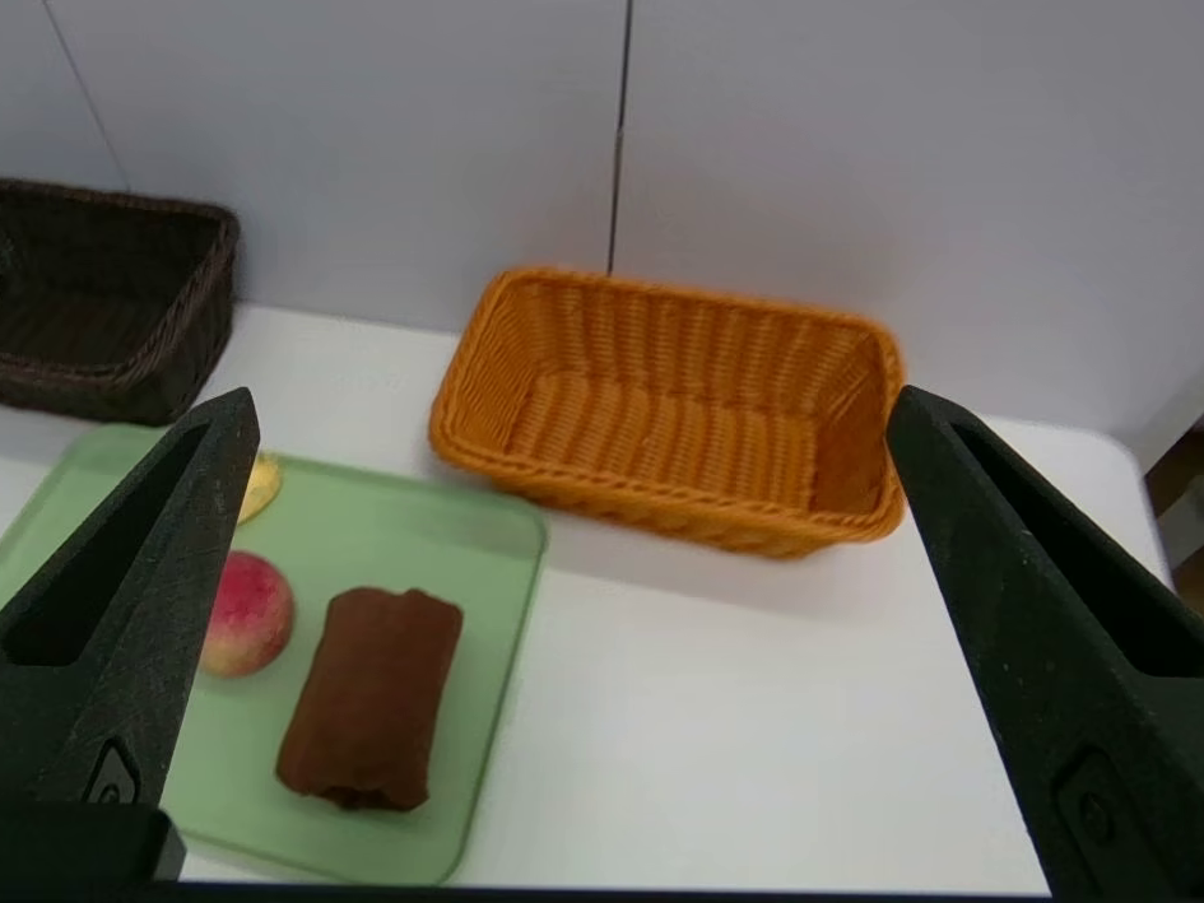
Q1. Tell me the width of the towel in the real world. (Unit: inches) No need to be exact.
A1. About 3 inches

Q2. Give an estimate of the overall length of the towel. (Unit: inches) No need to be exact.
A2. About 5 inches

